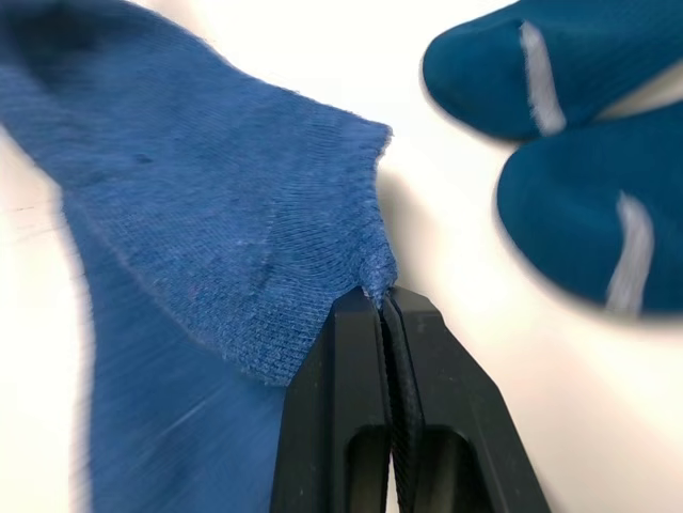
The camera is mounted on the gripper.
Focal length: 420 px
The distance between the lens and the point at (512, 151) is 16.2 centimetres.
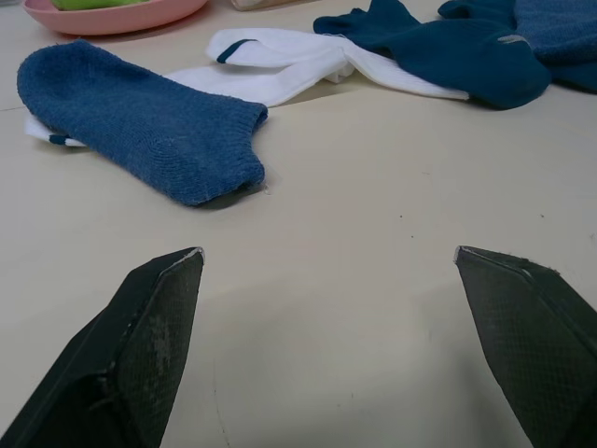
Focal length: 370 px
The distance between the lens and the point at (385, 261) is 13.4 centimetres.
